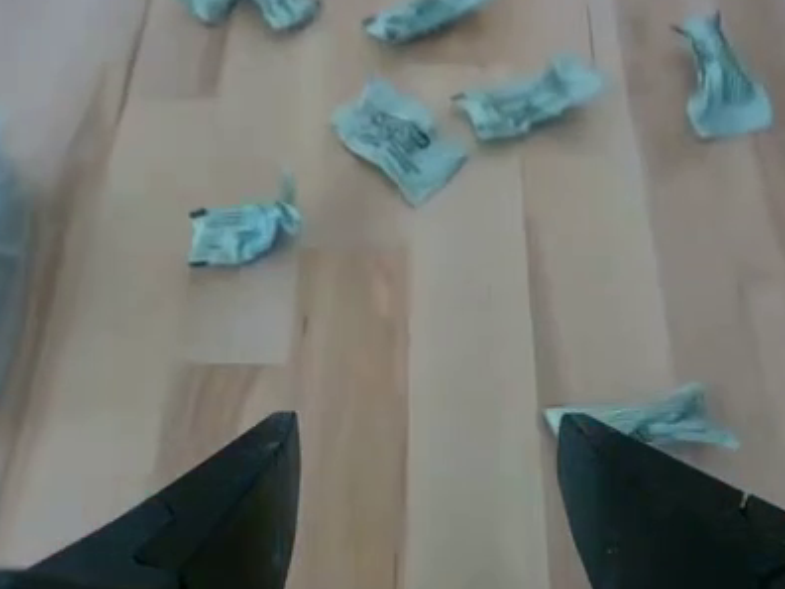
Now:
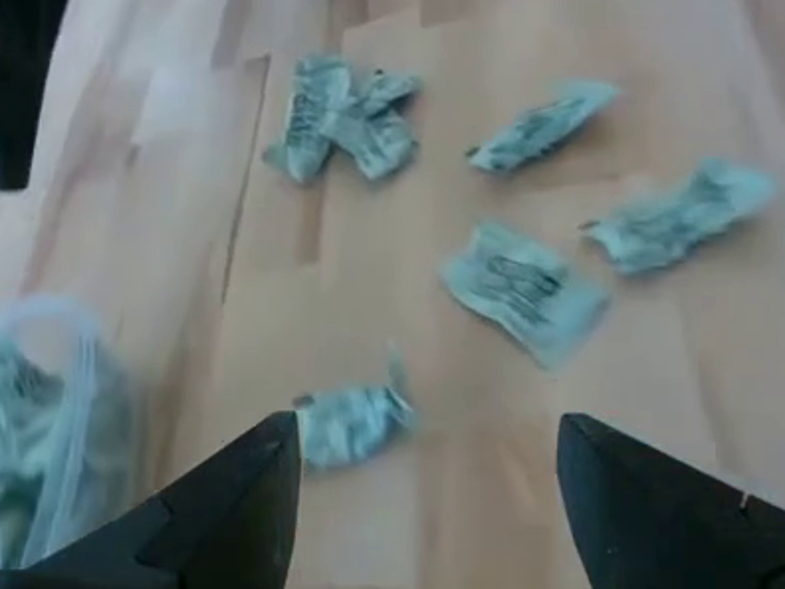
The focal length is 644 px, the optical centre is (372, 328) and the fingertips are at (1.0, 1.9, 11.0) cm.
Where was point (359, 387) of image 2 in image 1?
[252, 203]
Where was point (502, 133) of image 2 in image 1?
[397, 7]
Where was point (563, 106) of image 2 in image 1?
out of view
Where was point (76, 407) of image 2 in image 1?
out of view
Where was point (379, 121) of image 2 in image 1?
out of view
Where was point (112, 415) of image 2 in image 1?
[5, 210]
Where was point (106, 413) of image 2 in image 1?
out of view
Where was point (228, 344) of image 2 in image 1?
[123, 158]
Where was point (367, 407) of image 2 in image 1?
[260, 216]
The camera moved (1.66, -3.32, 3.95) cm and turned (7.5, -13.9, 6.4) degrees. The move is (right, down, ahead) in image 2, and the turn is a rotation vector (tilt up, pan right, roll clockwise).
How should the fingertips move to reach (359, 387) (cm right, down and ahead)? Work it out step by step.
In image 1: (252, 203)
Lens distortion: small
Corrected for the turn = (252, 203) rotated by (-7.5, 13.9, -6.4) degrees = (402, 295)
Shift in y = 295 - 387 = -92 px
Pixels from centre = 295 - 328 = -33 px
Depth = (focal length * move down - pixels from centre * move ahead) / shift = (644 * (-3.32) - (-33) * 3.95) / (-92) = (-2138.08 - (-130.35)) / (-92) = -2007.73 / (-92) = 21.8 cm
Right of the camera = (x - centre x) * depth / focal length = (359 - 372) * 21.8 / 644 = -0.4 cm
Down from the camera = (y - centre y) * depth / focal length = (387 - 328) * 21.8 / 644 = 2.0 cm
Offset = (right, down, depth) - fingertips = (-0.4, 2.0, 21.8) - (1.0, 1.9, 11.0) = (-1.4, 0.1, 10.8) cm
Is that point where the fingertips would close? no
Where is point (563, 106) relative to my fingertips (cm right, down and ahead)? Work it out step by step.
In image 1: out of view, so can't triangulate
Depth: about 24.6 cm
Right of the camera: about 7.4 cm
Down from the camera: about -8.6 cm
Offset = (right, down, depth) - fingertips = (7.4, -8.6, 24.6) - (1.0, 1.9, 11.0) = (6.4, -10.5, 13.6) cm
Is that point where the fingertips would close? no
